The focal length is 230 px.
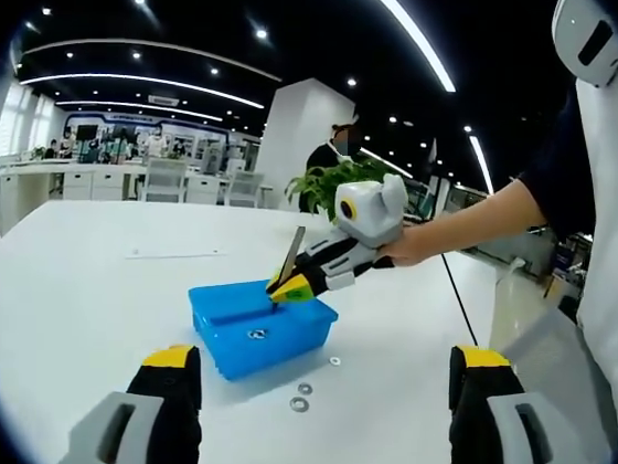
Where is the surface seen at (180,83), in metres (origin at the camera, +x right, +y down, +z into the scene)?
(-2.642, -3.027, 3.495)

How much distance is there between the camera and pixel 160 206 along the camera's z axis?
2.787ft

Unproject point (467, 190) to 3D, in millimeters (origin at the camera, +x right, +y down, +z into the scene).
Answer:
(3702, -1037, 4539)

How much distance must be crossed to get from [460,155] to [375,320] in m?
5.308

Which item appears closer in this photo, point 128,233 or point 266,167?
point 128,233

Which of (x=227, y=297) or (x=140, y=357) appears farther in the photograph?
(x=227, y=297)

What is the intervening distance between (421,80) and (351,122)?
146.9cm

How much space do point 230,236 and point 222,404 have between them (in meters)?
0.548

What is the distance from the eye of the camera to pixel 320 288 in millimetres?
252

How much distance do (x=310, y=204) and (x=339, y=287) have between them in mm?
610

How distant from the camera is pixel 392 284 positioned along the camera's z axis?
586mm

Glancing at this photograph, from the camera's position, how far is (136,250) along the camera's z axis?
1.358 feet

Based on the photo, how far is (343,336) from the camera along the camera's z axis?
328 millimetres

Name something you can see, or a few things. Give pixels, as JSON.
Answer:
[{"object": "bin", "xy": [262, 330]}]

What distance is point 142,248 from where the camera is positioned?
43.4 cm

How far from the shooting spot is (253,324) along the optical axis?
305 mm

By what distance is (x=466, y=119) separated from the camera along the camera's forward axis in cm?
296.9

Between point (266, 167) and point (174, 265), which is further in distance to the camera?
point (266, 167)
